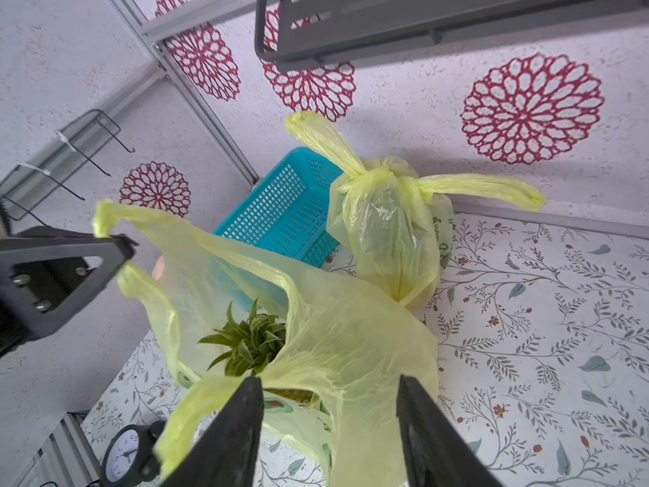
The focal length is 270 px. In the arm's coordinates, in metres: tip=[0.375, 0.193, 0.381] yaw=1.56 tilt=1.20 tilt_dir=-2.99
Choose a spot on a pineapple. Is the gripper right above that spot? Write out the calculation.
Pineapple: pixel (251, 341)
Going straight down, the gripper lands at: (437, 462)
Gap right in the image ~ -0.174 m
Gap up in the image ~ 0.102 m
Image right, in the arm's axes = (cos(yaw), sin(yaw)) = (cos(1.56), sin(1.56)) = (0.011, 1.000)
Image up, in the arm's axes = (-sin(yaw), cos(yaw)) = (-1.000, 0.011)
Move = gap right * image right + gap up * image up = -0.174 * (0.011, 1.000) + 0.102 * (-1.000, 0.011) = (-0.104, -0.173) m
Goal = tip + move = (0.375, 0.193) + (-0.104, -0.173) = (0.271, 0.020) m
Distance to move = sqrt((-0.104)**2 + (-0.173)**2) = 0.202 m
Lined up (within 0.02 m)? 0.202 >= 0.02, so no
